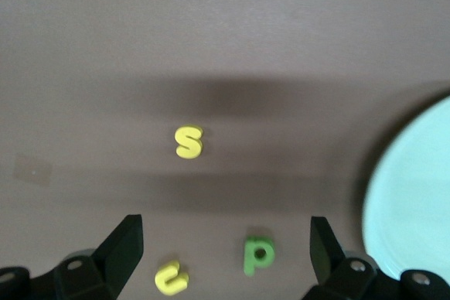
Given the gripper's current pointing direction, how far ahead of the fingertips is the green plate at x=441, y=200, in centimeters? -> 7.1 cm
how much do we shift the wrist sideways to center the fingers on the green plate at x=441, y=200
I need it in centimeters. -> Right by 16.5 cm
